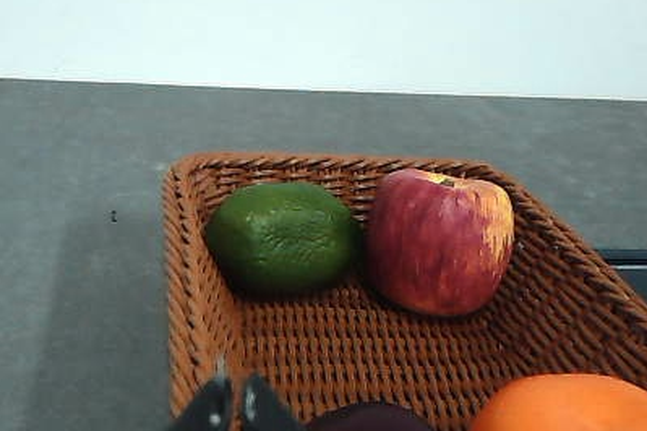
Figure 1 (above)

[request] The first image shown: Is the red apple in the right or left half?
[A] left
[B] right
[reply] [B]
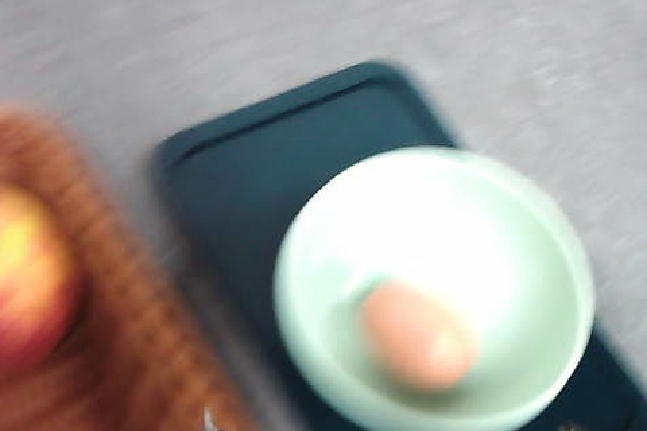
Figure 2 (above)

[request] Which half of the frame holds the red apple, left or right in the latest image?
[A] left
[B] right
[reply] [A]
